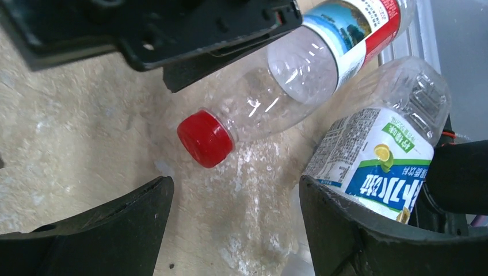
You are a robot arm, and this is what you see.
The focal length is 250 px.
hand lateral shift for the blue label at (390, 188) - Right by 9.5 cm
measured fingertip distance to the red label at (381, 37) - 14.3 cm
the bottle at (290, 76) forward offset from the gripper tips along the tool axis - 4.7 cm
